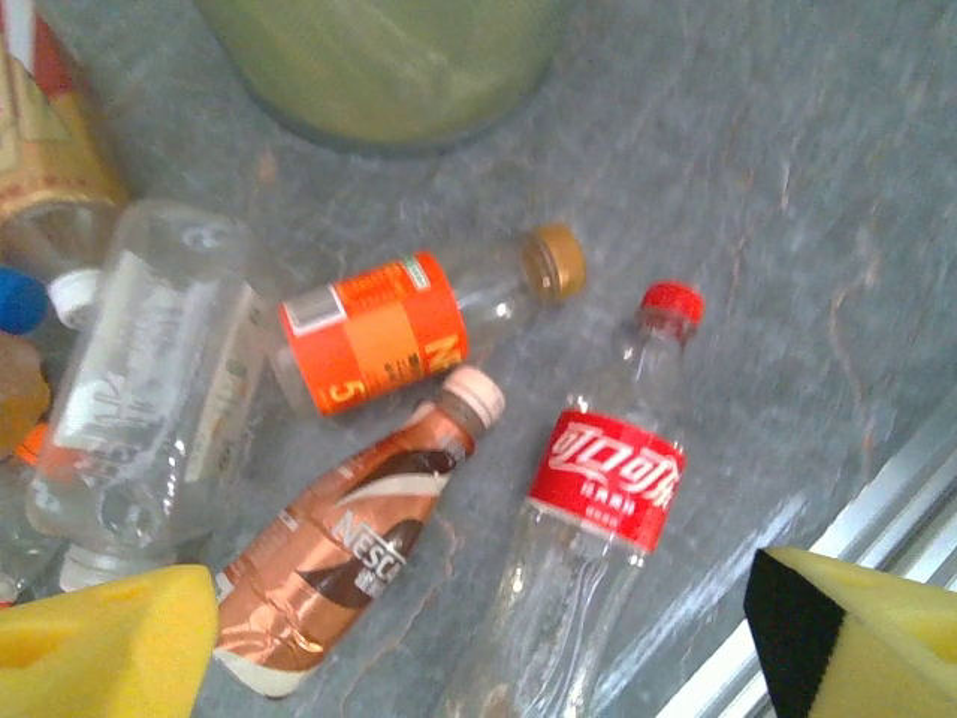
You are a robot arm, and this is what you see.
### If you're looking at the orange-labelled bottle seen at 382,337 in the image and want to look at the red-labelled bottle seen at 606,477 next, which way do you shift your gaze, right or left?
Right.

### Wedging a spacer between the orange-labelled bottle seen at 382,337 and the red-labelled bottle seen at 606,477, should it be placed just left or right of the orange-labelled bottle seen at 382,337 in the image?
Right.

